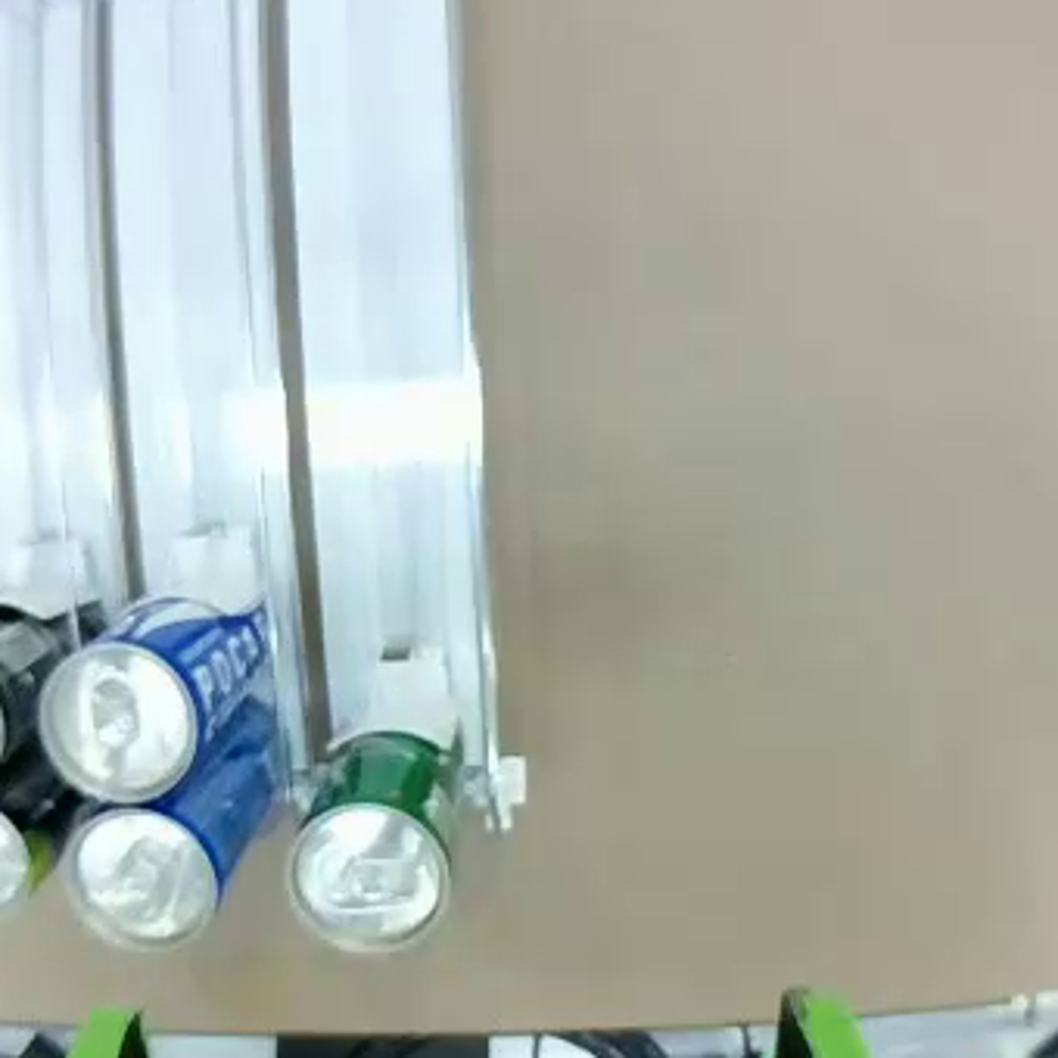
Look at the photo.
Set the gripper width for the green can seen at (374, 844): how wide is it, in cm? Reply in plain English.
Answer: The green can seen at (374, 844) measures 4.6 cm across.
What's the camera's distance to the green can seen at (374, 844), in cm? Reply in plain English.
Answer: The distance from the camera to the green can seen at (374, 844) is 34.8 cm.
